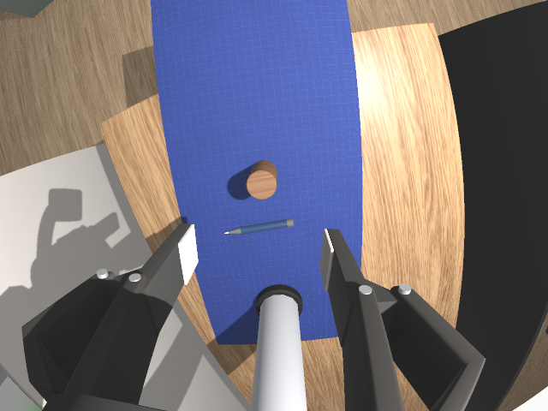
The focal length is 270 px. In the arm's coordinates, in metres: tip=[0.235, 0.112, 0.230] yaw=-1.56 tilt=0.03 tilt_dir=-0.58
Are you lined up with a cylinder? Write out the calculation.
Cylinder: at (262, 180)
Going straight down, the gripper lands at: (271, 155)
Gap right in the image ≈ -0.009 m
Gap up in the image ≈ -0.020 m
Image right, in the arm's axes = (cos(yaw), sin(yaw)) = (cos(-1.56), sin(-1.56)) = (0.011, -1.000)
Image up, in the arm's axes = (-sin(yaw), cos(yaw)) = (1.000, 0.011)
Move = gap right · image right + gap up · image up = -0.009 · (0.011, -1.000) + (-0.020) · (1.000, 0.011) = (-0.020, 0.009) m
New position = tip + move = (0.235, 0.112) + (-0.020, 0.009) = (0.215, 0.121) m
Length of the move = √((-0.020)² + 0.009²) = 0.022 m
Lined up (within 0.02 m)? 0.022 ≥ 0.02, so no
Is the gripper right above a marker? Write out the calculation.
Marker: at (263, 227)
Going straight down, the gripper lands at: (271, 155)
Gap right in the image ≈ -0.010 m
Gap up in the image ≈ -0.116 m
Image right, in the arm's axes = (cos(yaw), sin(yaw)) = (cos(-1.56), sin(-1.56)) = (0.011, -1.000)
Image up, in the arm's axes = (-sin(yaw), cos(yaw)) = (1.000, 0.011)
Move = gap right · image right + gap up · image up = -0.010 · (0.011, -1.000) + (-0.116) · (1.000, 0.011) = (-0.116, 0.009) m
New position = tip + move = (0.235, 0.112) + (-0.116, 0.009) = (0.119, 0.121) m
Length of the move = √((-0.116)² + 0.009²) = 0.116 m
Lined up (within 0.02 m)? 0.116 ≥ 0.02, so no
